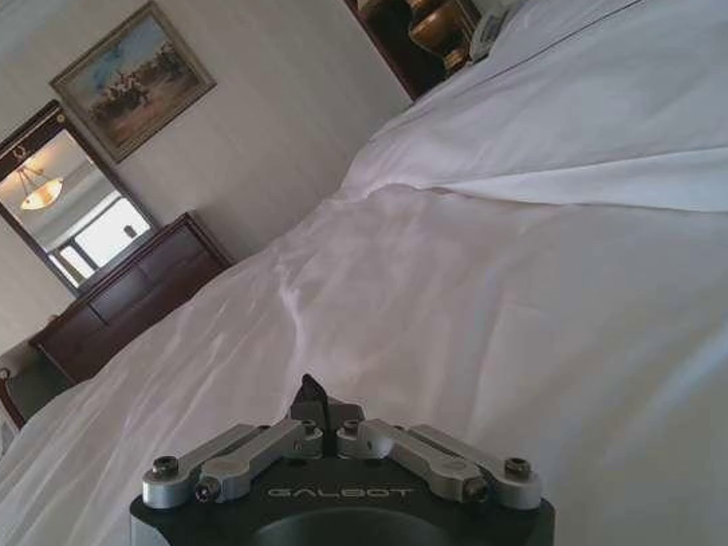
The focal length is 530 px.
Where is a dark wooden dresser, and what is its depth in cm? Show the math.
Pixel: (178, 260)
Endpoints: (53, 364), (208, 236)
Size in pixels = √((208 - 53)² + (364 - 236)²) = 201 px
Actual size ≈ 111.6 cm
Depth = focal length × actual size / size in pixels = 530 × 111.6 / 201 = 294.3 cm
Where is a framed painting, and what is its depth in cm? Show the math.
Pixel: (140, 77)
Endpoints: (83, 122), (183, 42)
Size in pixels = √((183 - 83)² + (122 - 42)²) = 128 px
Actual size ≈ 76.6 cm
Depth = focal length × actual size / size in pixels = 530 × 76.6 / 128 = 317.2 cm
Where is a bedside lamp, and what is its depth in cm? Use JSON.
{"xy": [435, 16], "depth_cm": 202.5}
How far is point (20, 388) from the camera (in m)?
2.754
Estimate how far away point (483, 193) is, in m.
0.510
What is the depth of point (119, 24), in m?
3.049
